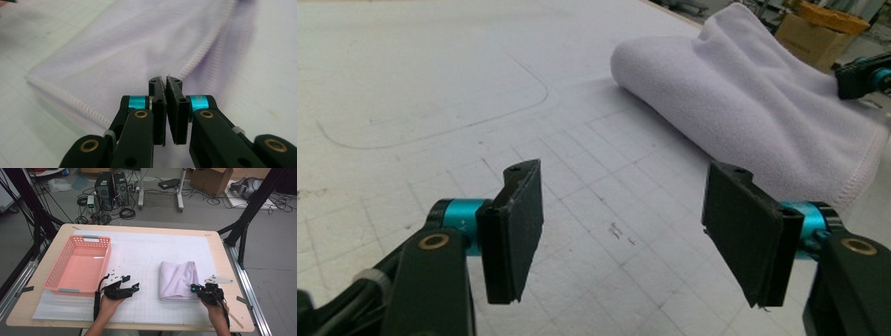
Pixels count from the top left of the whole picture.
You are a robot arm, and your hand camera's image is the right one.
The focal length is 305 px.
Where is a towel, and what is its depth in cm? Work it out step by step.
Position in the image: (753, 105)
Edge pixels: (668, 36), (866, 186)
Span in pixels = √((866 − 668)² + (186 − 36)²) = 248 px
Actual span ≈ 17.7 cm
Distance = focal length × actual span ÷ span in pixels = 305 × 17.7 ÷ 248 = 21.8 cm
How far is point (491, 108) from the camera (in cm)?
21.1
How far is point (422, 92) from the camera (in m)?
0.210
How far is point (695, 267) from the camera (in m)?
0.150
